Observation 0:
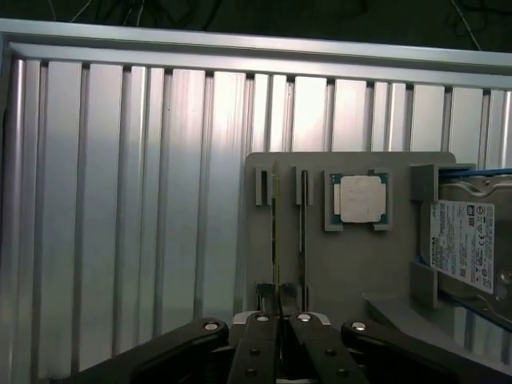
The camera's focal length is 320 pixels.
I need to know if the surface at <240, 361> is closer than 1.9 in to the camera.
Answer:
no
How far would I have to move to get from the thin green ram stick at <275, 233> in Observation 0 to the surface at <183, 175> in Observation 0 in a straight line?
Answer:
approximately 4.2 in
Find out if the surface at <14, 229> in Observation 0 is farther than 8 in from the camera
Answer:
yes
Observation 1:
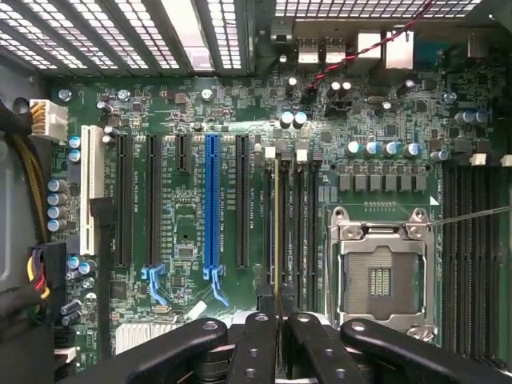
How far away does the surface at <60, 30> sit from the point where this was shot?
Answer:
approximately 6.3 in
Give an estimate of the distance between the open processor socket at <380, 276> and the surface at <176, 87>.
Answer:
approximately 7.6 in
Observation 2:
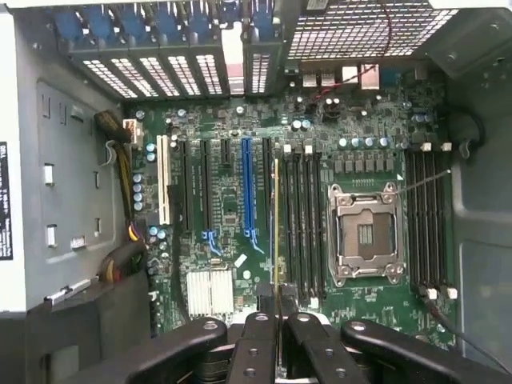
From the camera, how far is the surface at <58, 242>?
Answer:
approximately 8.0 in
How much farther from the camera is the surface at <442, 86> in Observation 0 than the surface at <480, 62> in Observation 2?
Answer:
2.8 in
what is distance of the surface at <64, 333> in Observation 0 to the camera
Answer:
approximately 12.1 in
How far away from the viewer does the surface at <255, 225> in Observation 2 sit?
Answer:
approximately 12.5 in
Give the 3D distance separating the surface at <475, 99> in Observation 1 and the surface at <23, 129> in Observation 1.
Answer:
approximately 11.6 in
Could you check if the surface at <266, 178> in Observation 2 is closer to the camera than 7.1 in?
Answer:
no
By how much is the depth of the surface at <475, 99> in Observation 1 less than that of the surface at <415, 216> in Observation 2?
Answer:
3.8 in
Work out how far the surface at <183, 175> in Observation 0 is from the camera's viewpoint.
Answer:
approximately 12.2 in
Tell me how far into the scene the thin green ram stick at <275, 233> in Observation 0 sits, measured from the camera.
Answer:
approximately 12.0 in
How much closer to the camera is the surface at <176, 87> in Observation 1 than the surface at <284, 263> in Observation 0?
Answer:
3.2 in
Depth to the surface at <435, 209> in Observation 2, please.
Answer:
approximately 12.5 in
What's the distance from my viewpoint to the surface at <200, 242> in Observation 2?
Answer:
approximately 12.5 in
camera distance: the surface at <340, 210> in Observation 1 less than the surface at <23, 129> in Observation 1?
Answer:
no
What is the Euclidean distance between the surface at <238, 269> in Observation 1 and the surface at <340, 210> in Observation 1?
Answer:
approximately 3.2 in
